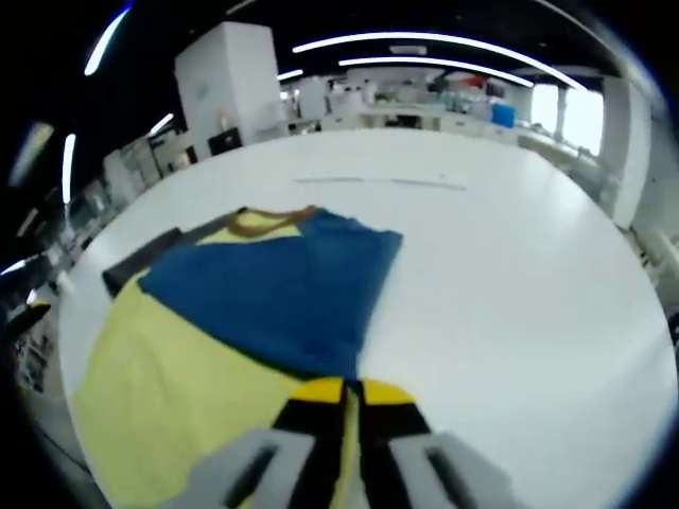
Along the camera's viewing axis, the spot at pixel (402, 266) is 192 mm out.
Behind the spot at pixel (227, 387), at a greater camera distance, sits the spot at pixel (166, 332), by 37 mm.
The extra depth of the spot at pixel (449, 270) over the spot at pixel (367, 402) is 98 mm.
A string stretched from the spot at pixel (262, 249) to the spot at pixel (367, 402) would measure 185 mm.
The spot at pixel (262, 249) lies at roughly 219 mm from the camera.
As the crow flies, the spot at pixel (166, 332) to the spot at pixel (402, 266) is 237 mm.
